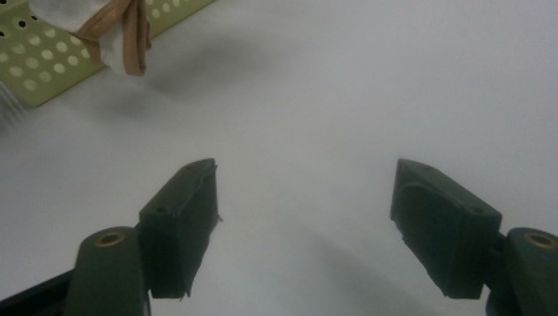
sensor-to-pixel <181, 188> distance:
7.8 cm
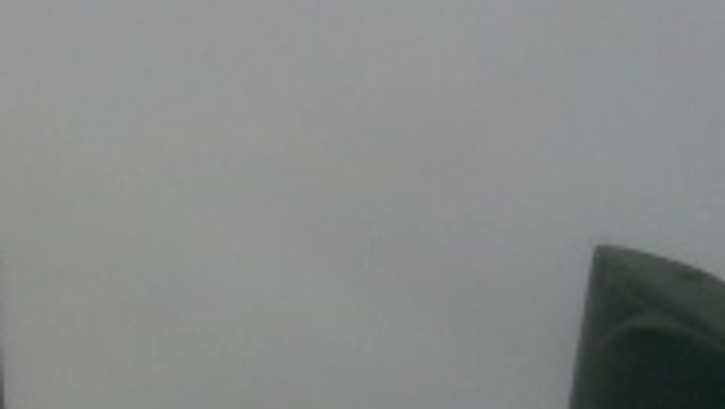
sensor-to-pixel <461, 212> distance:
20.5 cm
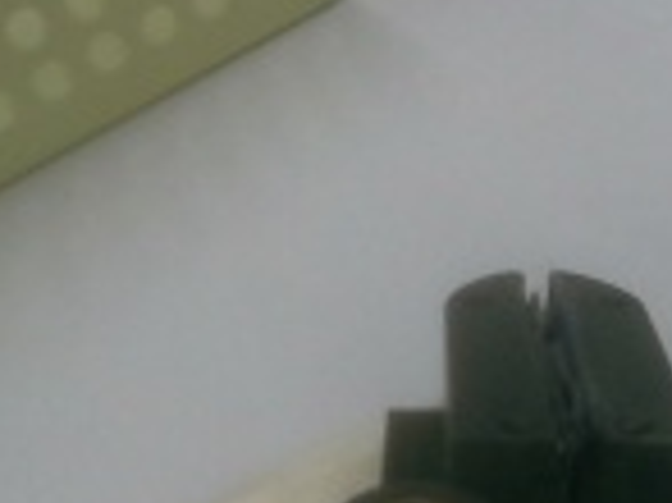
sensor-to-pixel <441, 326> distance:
20.9 cm
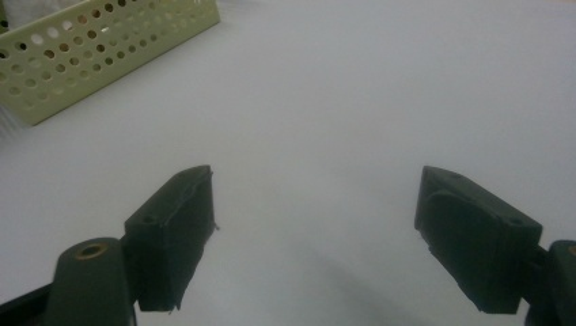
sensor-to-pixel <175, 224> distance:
7.0 cm
